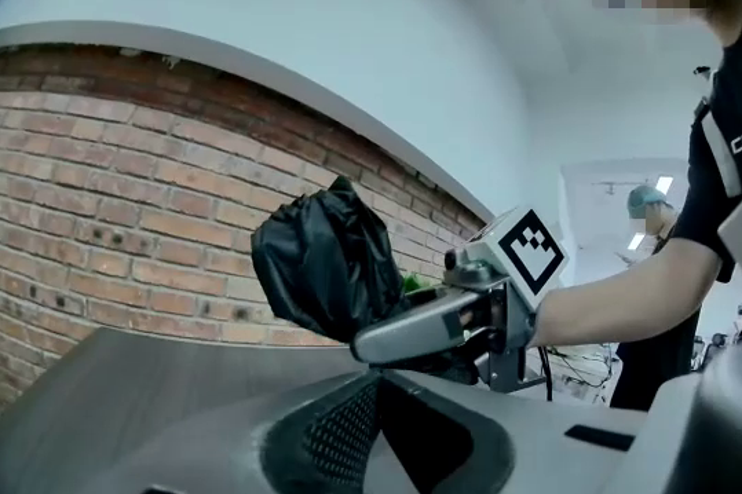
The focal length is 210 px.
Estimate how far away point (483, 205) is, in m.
0.89
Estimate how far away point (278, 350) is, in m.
0.53
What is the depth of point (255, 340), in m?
0.51
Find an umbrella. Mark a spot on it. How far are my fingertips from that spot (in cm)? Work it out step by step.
Where the fingertips would meet: at (395, 366), depth ~ 11.0 cm
Umbrella: at (328, 267), depth ~ 13.7 cm
Forward = object depth - fingertip depth = 13.7 - 11.0 = 2.7 cm
Right of the fingertips ~ -4.3 cm
Down from the fingertips ~ -5.6 cm
Total distance = sqrt(forward**2 + right**2 + down**2) = sqrt(2.7**2 + (-4.3)**2 + (-5.6)**2) = 7.6 cm
